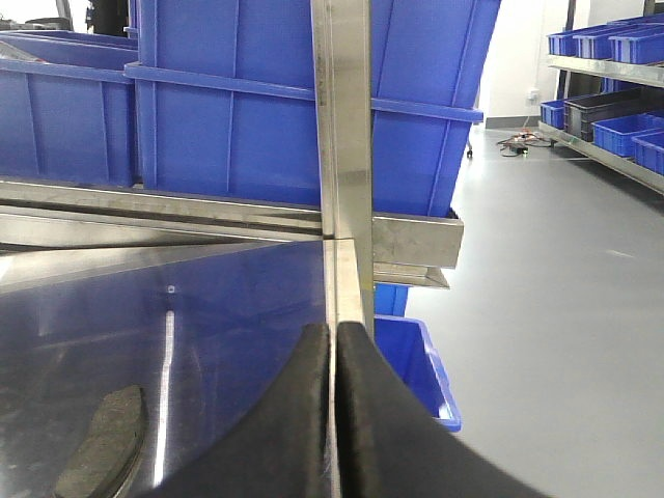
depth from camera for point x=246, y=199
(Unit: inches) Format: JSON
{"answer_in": 27.6}
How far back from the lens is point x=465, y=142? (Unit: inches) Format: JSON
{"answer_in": 27.6}
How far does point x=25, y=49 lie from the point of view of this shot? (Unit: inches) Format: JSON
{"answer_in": 36.3}
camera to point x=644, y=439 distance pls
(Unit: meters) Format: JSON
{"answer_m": 1.364}
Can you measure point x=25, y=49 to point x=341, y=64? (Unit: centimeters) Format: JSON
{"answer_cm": 66.8}
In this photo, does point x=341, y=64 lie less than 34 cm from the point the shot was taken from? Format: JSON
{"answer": false}
